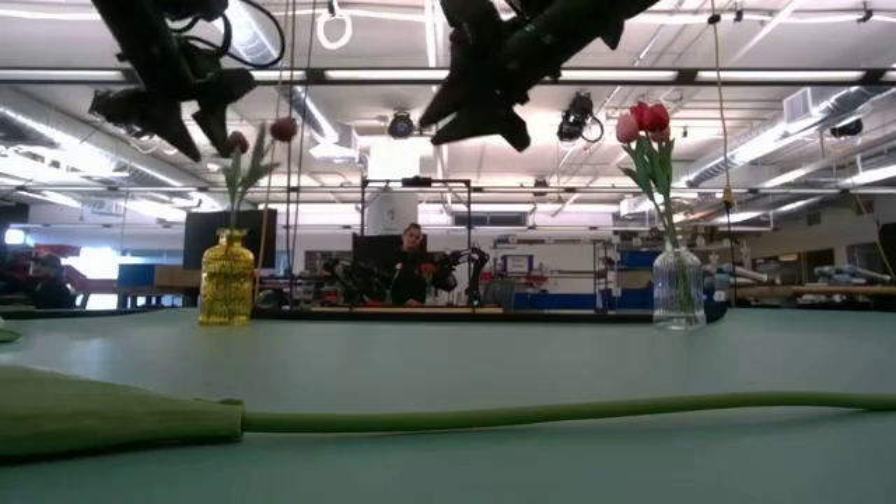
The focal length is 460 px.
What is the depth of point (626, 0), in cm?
45.0
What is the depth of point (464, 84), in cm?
42.8
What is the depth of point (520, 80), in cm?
44.1
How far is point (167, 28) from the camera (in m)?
0.52
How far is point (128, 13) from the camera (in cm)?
48.1
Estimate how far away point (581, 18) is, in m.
0.43
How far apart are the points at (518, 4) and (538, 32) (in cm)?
6.2
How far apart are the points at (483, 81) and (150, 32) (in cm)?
37.6
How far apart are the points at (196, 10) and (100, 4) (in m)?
0.10
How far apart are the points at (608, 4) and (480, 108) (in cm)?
15.2
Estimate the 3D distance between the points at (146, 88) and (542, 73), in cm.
45.2
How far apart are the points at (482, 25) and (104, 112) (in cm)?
48.2
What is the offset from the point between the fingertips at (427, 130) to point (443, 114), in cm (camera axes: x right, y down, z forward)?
1.6, -1.0, -2.3
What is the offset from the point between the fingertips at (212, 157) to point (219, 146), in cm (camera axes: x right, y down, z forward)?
2.4, -0.8, -2.8
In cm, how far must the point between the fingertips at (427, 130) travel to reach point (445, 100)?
4.0
